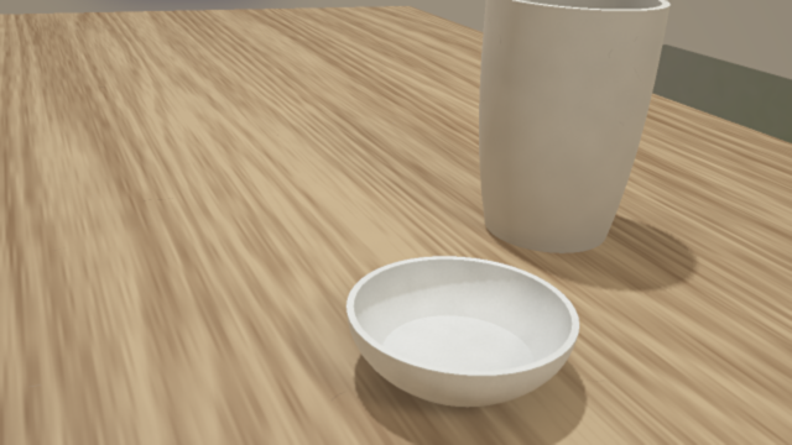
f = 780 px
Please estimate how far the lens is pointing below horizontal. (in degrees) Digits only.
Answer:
24
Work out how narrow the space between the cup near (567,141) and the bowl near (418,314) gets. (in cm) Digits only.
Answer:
7.4
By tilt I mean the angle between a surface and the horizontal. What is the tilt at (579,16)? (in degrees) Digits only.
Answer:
90
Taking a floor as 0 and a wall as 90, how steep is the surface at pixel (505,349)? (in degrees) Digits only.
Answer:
0
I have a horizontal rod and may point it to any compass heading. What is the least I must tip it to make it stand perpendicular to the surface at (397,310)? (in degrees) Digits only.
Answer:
42
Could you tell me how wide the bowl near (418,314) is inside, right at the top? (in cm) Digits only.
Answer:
8.5
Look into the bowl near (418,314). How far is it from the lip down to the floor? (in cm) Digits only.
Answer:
2.2
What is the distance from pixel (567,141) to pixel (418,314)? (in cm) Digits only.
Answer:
12.0
